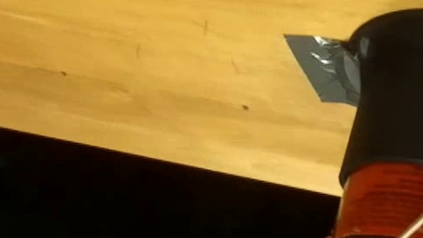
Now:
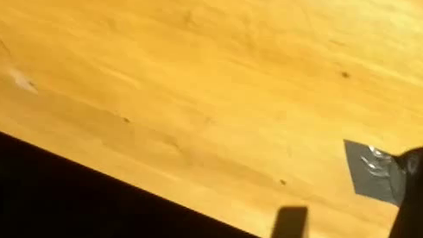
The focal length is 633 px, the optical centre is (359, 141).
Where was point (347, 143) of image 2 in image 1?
[289, 39]
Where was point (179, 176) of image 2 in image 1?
[145, 127]
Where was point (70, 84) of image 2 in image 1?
out of view
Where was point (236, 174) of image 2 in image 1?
[197, 110]
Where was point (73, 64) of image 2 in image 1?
out of view
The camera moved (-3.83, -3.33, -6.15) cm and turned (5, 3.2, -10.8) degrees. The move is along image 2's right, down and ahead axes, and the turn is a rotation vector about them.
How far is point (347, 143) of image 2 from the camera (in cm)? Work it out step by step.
Same point in image 1: (289, 39)
Lens distortion: small
With the camera's turn undone = (289, 39) rotated by (-5, -3.2, 10.8) degrees = (269, 80)
Shift in x = 269 − 347 = -78 px
Pixels from centre = 269 − 359 = -90 px
Depth = (focal length × move right − pixels from centre × move ahead) ÷ shift = (633 × (-3.83) − (-90) × (-6.15)) ÷ (-78) = (-2424.39 − 553.5) ÷ (-78) = -2977.89 ÷ (-78) = 38.2 cm
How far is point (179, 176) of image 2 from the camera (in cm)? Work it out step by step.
Same point in image 1: (145, 127)
Lens distortion: small
With the camera's turn undone = (145, 127) rotated by (-5, -3.2, 10.8) degrees = (107, 138)
Shift in x = 107 − 179 = -72 px
Pixels from centre = 107 − 359 = -252 px
Depth = (focal length × move right − pixels from centre × move ahead) ÷ shift = (633 × (-3.83) − (-252) × (-6.15)) ÷ (-72) = (-2424.39 − 1549.8) ÷ (-72) = -3974.19 ÷ (-72) = 55.2 cm
